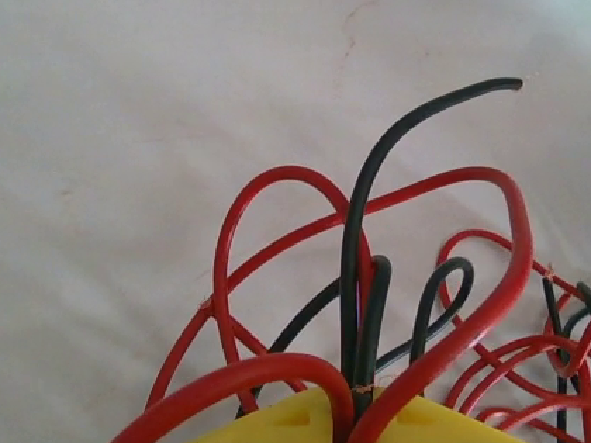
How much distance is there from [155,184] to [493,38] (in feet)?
0.714

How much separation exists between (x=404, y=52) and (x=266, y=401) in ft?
0.580

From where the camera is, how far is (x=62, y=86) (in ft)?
0.586

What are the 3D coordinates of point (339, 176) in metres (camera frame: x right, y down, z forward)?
(0.017, -0.017, 0.205)

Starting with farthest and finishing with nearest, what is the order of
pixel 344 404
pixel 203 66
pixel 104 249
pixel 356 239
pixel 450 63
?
pixel 450 63 > pixel 203 66 > pixel 104 249 > pixel 356 239 > pixel 344 404

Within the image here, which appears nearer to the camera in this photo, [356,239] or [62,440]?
[356,239]

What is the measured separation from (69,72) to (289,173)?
7.7 cm

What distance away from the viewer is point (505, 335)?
0.199 meters

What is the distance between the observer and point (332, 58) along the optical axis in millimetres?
237

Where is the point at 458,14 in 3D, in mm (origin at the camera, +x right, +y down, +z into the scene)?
(90, -114, 296)

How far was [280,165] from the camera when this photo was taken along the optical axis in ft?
0.647

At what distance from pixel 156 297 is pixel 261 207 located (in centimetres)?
4.7

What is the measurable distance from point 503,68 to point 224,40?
15.7 cm

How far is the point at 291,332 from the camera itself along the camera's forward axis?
16.2 cm

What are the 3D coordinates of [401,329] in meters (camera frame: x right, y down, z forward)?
(0.036, 0.036, 0.183)

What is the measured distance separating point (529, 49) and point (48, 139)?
0.263m

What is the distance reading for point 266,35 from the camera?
227 millimetres

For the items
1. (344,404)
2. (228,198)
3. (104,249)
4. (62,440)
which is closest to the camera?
(344,404)

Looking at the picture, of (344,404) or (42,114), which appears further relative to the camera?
(42,114)

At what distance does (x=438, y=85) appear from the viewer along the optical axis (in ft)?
0.842

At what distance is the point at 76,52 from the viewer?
187 mm

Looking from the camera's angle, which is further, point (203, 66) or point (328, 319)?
point (203, 66)

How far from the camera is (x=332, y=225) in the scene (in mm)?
184
